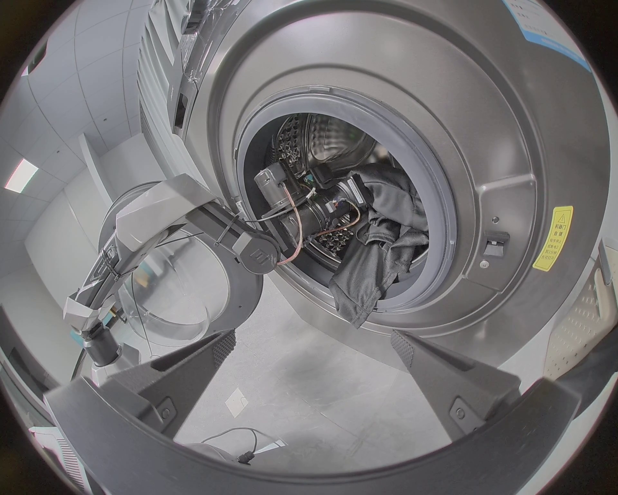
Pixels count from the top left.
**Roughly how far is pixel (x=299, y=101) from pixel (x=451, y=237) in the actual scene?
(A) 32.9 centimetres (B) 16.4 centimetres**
(B) 16.4 centimetres

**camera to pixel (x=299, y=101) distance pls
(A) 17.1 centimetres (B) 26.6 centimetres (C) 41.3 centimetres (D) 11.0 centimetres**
(D) 11.0 centimetres

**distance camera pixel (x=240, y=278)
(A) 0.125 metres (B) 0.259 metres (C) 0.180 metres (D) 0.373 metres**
(D) 0.373 metres

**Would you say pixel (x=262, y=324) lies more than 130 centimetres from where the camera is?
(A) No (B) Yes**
(A) No

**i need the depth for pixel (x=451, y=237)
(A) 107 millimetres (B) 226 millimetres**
(A) 107 millimetres

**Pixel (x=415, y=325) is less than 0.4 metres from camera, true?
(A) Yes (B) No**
(A) Yes

